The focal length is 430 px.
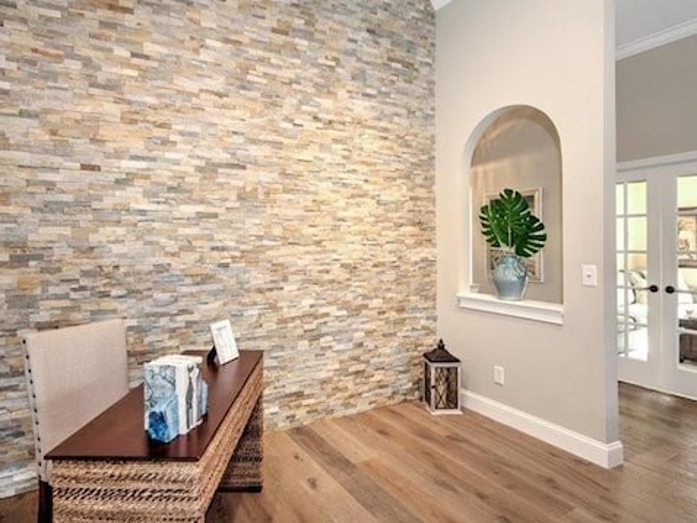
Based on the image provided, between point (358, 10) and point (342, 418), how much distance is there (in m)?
3.11

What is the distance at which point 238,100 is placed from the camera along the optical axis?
2.85 metres

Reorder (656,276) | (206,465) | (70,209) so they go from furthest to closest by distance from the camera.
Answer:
1. (656,276)
2. (70,209)
3. (206,465)

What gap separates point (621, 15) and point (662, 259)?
215 centimetres

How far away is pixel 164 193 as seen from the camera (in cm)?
262

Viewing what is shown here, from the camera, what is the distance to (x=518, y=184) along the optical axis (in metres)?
4.09

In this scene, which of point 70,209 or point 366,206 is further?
point 366,206

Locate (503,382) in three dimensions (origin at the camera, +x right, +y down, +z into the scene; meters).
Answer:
(1.10, 0.86, 3.26)

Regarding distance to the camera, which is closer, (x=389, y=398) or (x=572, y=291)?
(x=572, y=291)

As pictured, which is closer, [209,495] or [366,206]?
[209,495]

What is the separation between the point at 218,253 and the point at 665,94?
412 centimetres

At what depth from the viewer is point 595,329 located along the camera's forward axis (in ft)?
8.95

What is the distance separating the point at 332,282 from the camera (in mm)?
3248

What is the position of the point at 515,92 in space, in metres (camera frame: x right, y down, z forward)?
(1.15, -1.18, 3.09)

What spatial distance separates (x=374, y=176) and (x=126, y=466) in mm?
2688

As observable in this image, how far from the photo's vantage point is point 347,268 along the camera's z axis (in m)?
3.31

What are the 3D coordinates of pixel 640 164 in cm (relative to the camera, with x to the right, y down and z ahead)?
(267, -90, 421)

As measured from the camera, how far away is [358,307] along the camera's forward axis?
338cm

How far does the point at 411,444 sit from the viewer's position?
9.51 ft

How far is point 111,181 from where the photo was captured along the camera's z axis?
248 centimetres

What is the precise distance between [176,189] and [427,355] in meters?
2.23

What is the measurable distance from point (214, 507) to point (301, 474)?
0.53 m

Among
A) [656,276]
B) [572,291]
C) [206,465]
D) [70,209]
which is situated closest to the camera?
[206,465]
